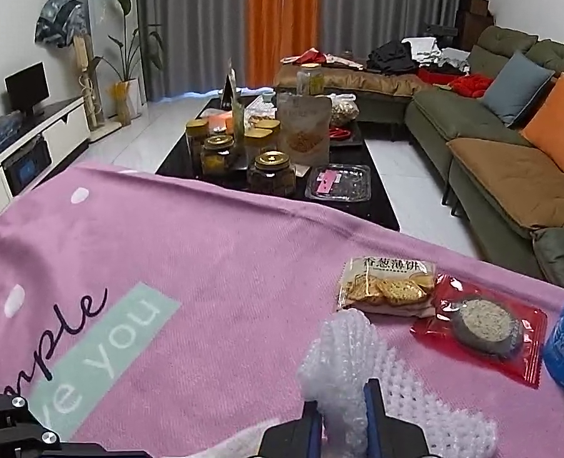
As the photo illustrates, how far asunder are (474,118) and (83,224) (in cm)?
175.0

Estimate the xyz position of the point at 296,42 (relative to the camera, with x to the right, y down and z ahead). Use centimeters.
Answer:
(7.6, -174.0, 326.1)

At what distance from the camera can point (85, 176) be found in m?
0.408

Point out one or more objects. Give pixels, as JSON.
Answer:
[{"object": "foam net", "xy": [345, 366]}]

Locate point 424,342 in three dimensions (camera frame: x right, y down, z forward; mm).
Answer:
(79, 63, 197)

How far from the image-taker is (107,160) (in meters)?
2.422

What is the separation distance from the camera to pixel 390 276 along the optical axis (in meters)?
0.227

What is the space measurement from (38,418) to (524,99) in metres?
2.052

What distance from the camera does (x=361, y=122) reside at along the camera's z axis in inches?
91.88

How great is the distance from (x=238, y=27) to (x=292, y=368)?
11.910ft

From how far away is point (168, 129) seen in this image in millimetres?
2798

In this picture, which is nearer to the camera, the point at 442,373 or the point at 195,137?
the point at 442,373

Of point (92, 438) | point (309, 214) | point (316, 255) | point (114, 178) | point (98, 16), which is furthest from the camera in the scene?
point (98, 16)

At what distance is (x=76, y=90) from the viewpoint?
9.228ft

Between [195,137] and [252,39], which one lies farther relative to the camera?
[252,39]

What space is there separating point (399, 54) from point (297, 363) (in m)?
2.727

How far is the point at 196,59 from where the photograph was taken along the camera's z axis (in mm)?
3379

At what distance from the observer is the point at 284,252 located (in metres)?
0.267
